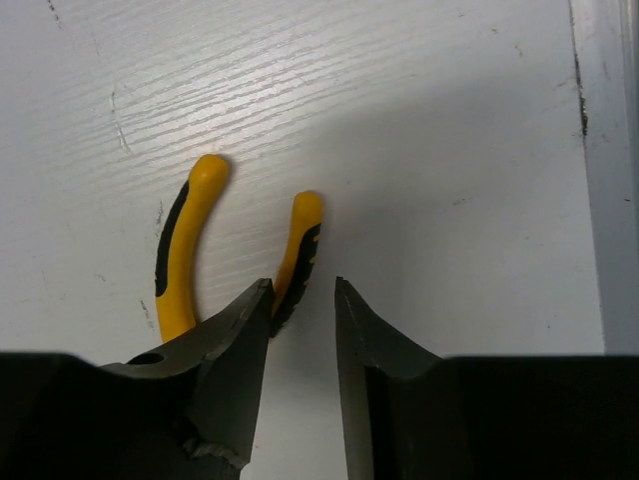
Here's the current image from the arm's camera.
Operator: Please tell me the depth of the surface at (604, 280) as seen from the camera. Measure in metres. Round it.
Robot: About 0.16 m.
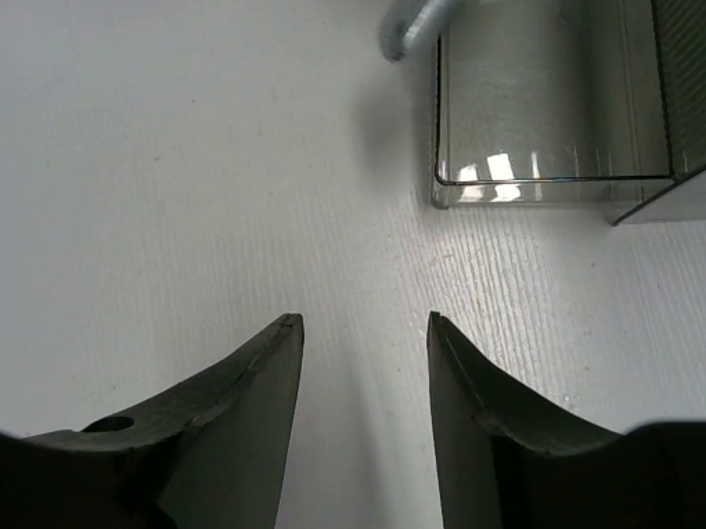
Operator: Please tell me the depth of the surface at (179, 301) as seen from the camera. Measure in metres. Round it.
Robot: About 0.31 m.
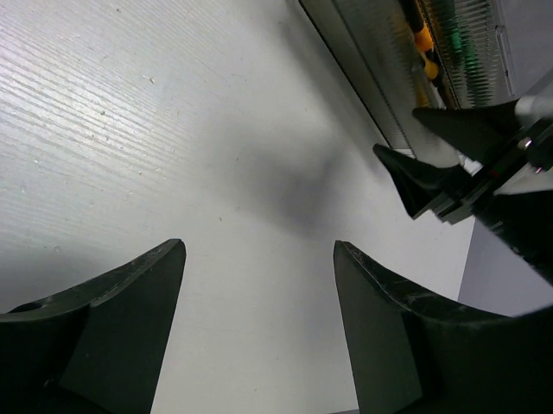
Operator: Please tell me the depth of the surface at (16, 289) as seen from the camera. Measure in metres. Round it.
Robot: About 0.20 m.
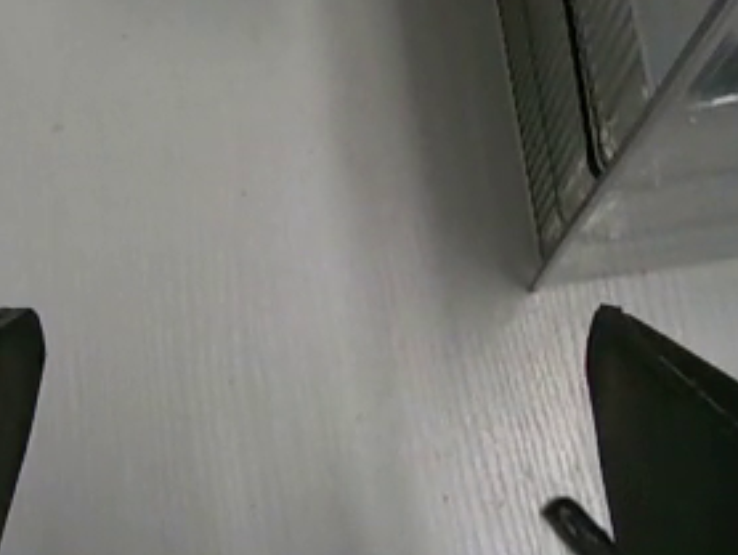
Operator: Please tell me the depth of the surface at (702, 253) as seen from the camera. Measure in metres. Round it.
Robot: About 0.34 m.
